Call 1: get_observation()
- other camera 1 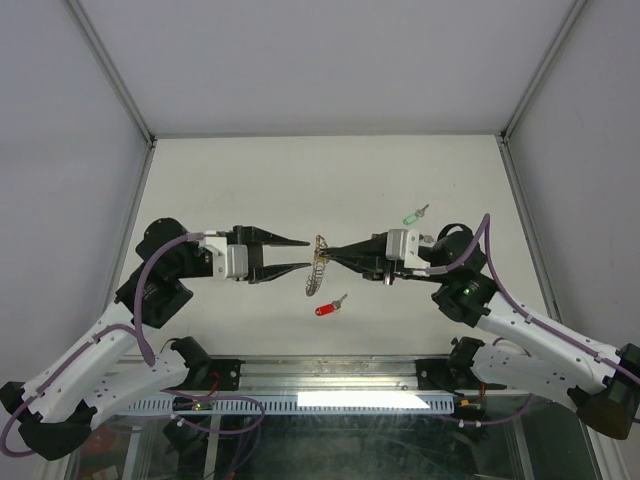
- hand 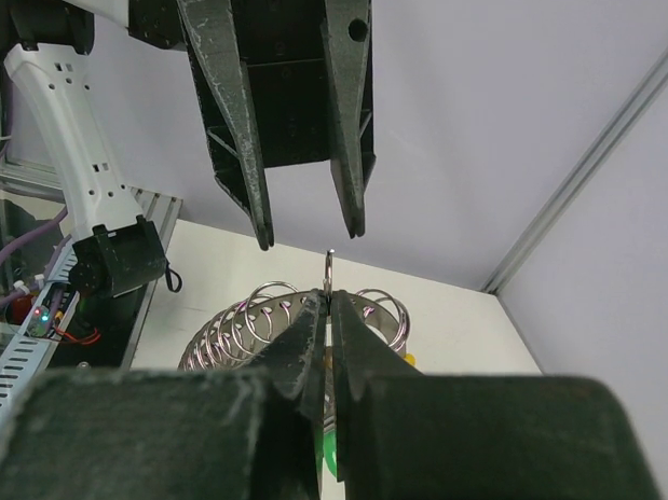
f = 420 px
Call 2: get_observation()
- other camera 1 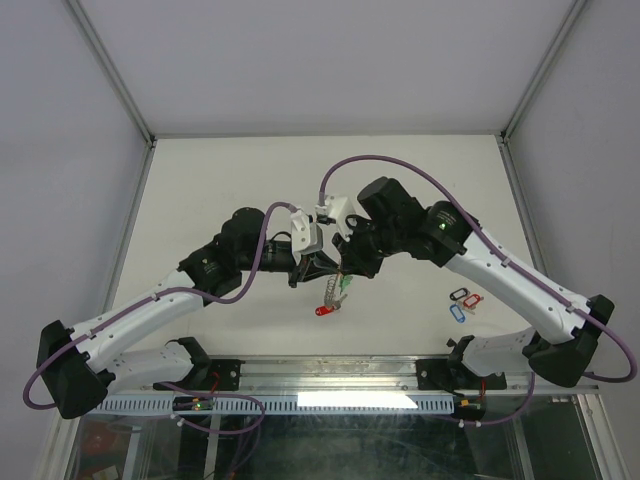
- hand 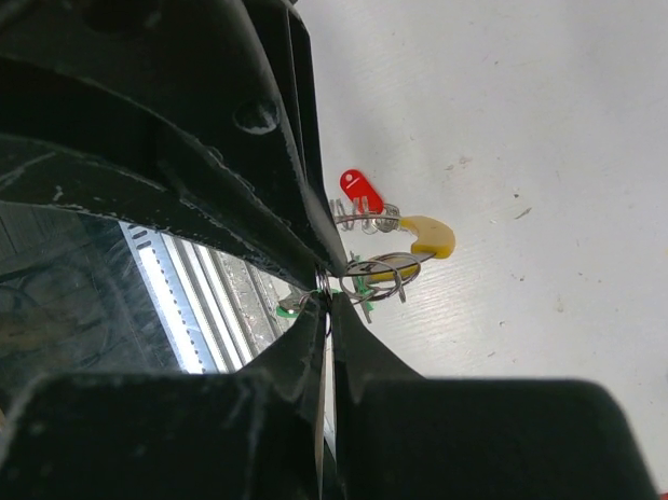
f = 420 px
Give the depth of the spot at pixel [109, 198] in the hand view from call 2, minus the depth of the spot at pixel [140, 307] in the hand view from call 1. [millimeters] -473 mm
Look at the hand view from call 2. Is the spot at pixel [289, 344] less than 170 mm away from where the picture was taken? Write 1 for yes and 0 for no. 1
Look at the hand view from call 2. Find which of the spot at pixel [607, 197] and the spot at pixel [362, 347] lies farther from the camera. the spot at pixel [607, 197]
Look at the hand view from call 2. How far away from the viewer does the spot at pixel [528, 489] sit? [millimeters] 29 mm
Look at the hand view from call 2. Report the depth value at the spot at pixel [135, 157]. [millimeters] 82 mm
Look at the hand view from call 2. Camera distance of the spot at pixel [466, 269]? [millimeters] 369 mm
